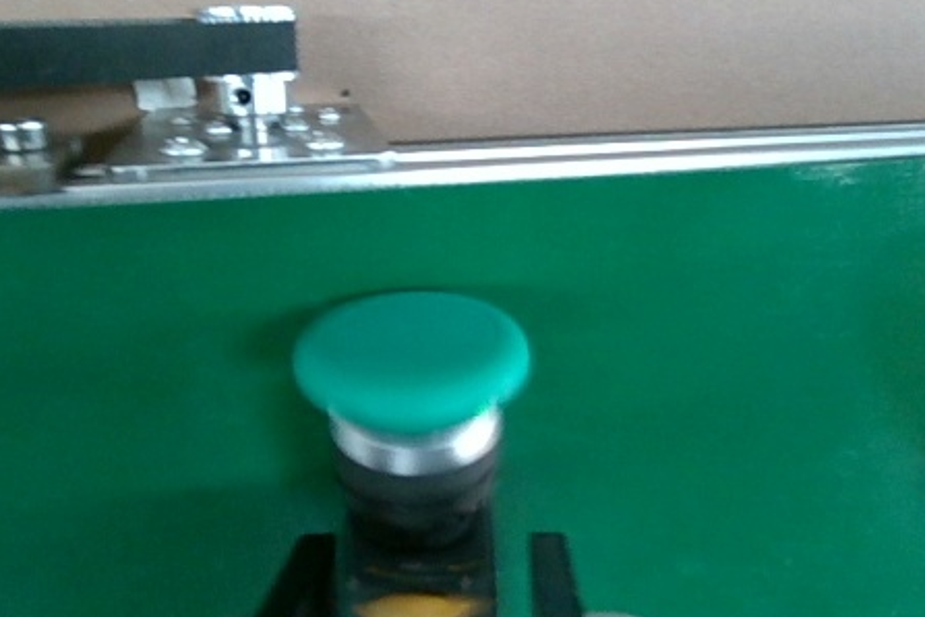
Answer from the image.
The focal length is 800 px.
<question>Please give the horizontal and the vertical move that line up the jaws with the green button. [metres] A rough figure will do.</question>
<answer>0.00 metres to the left / 0.05 metres up.</answer>
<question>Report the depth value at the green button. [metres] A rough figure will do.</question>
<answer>Approximately 0.14 metres.</answer>
